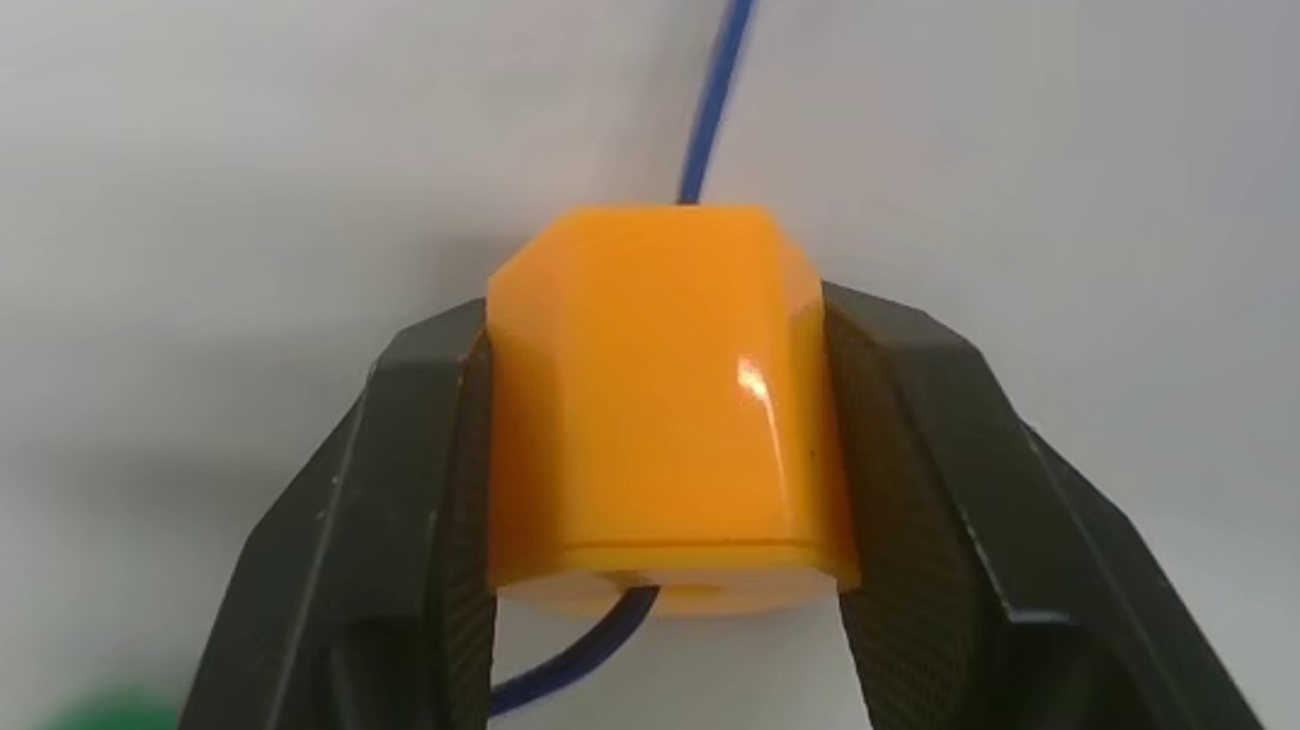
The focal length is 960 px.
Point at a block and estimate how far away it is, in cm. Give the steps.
Pixel: (668, 408)
Edges: (494, 414), (831, 406)
Size in the image = √((831 − 494)² + (414 − 406)²) = 337 px
Real size ≈ 2.9 cm
Depth = focal length × real size / size in the image = 960 × 2.9 / 337 = 8.3 cm
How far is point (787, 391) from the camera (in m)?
0.08
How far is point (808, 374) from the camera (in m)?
0.08
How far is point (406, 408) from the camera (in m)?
0.07
